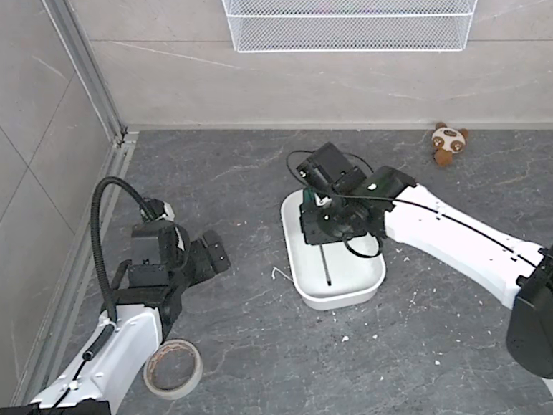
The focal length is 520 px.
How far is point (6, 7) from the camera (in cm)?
87.1
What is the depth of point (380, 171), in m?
0.675
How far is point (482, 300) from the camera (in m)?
0.953
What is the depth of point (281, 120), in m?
1.260
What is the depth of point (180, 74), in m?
1.149
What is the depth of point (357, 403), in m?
0.843
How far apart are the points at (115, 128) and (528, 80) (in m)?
0.957
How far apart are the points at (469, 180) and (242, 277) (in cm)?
52.2
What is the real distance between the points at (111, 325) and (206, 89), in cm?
71.0
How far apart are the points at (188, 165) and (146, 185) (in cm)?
9.8
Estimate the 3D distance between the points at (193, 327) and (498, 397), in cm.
53.1
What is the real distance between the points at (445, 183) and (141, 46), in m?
0.705
